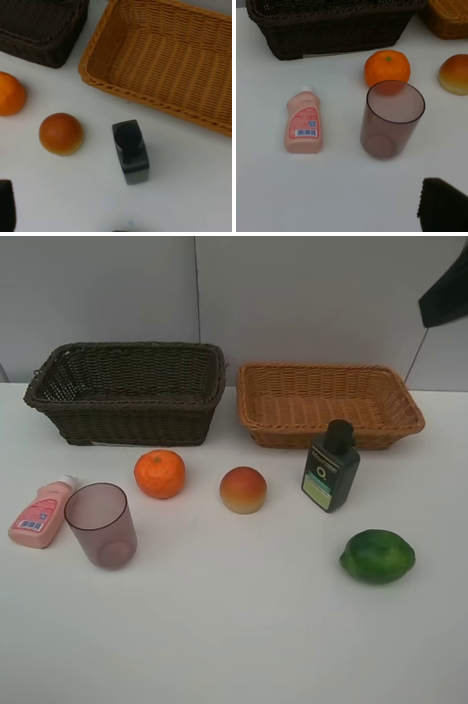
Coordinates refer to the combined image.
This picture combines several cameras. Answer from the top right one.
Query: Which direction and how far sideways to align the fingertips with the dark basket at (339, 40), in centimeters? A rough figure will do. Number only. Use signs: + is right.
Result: +4
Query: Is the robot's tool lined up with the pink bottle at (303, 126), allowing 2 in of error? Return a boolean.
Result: False
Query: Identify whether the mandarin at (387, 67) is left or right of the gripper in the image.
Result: right
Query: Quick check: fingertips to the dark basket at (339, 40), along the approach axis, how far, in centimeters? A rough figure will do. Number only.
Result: 42
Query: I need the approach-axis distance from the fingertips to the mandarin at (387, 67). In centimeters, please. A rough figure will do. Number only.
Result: 35
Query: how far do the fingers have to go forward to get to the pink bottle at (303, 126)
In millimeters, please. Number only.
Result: 270
